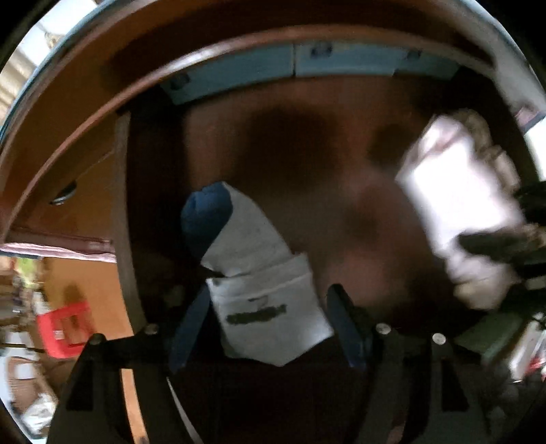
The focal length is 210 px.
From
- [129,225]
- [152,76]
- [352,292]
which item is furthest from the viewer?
[352,292]

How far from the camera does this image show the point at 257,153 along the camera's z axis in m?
0.16

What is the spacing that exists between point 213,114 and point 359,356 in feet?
0.69

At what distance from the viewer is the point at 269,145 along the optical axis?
16.0 centimetres

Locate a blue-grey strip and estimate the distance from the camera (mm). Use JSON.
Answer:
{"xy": [342, 61], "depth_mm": 147}

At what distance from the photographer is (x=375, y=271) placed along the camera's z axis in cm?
14.4

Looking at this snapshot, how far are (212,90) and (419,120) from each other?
0.695ft

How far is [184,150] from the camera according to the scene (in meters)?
0.17

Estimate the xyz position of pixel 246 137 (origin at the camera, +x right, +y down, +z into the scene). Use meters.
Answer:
(-0.017, -0.081, 0.163)

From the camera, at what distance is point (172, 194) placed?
157mm

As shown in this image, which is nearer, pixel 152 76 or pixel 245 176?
pixel 152 76

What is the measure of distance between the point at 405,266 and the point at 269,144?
0.15m

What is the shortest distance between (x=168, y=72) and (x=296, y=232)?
133 mm

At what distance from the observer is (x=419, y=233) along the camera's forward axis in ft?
0.47

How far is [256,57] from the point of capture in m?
0.13

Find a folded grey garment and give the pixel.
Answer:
[263,274]

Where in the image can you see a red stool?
(64, 327)

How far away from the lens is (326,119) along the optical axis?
0.16 metres

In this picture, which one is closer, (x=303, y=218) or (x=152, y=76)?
(x=152, y=76)

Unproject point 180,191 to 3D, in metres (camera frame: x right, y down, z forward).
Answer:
(-0.073, -0.036, 0.163)
